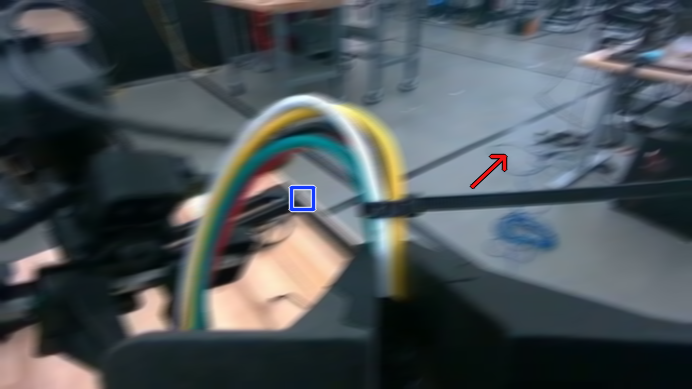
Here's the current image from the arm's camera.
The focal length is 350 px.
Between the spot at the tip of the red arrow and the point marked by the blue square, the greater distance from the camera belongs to the spot at the tip of the red arrow.
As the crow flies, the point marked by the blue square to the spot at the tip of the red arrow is 91 inches.
